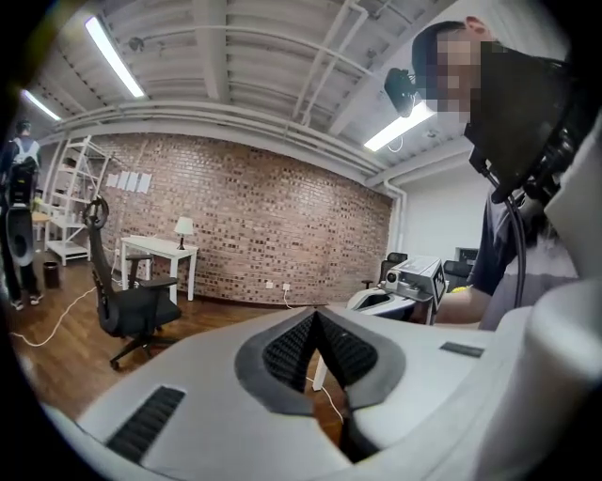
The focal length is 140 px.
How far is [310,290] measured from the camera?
216.5 cm

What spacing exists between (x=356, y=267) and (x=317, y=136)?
2.22 metres

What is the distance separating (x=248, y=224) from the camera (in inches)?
72.45

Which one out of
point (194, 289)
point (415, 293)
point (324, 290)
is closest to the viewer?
point (415, 293)

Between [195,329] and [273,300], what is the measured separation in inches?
43.36

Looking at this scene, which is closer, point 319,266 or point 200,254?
point 200,254

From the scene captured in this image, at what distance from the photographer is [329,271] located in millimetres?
2285

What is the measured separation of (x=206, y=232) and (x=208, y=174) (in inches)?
32.17

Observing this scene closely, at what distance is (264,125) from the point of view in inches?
60.63

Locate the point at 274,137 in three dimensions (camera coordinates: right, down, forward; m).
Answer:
(-0.621, -1.508, 1.919)

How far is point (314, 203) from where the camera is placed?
7.196 feet

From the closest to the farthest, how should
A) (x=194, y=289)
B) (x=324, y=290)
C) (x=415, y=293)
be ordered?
(x=415, y=293)
(x=194, y=289)
(x=324, y=290)

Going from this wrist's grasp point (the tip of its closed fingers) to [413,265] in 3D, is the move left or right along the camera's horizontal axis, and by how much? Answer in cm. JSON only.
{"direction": "right", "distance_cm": 17.1}

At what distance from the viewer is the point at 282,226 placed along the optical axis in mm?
2014

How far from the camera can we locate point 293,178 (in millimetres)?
2065

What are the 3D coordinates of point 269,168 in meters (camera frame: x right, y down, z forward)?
(-0.658, -0.971, 1.938)

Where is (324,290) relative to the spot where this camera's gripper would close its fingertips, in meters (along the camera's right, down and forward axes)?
(0.159, 0.890, 2.139)

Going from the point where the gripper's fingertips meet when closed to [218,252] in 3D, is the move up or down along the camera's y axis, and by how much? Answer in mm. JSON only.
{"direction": "down", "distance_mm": 192}

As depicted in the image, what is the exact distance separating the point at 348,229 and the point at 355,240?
23.1 cm

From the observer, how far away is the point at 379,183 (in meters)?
2.51

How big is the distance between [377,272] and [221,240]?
2.79 meters

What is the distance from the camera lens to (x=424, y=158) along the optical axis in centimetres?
144.8

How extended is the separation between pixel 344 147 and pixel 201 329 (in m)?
2.85

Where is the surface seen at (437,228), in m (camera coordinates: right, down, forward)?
(1.963, -0.082, 1.829)

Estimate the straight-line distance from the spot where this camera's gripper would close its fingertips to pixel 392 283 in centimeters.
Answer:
16.8

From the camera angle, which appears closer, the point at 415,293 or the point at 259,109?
the point at 415,293
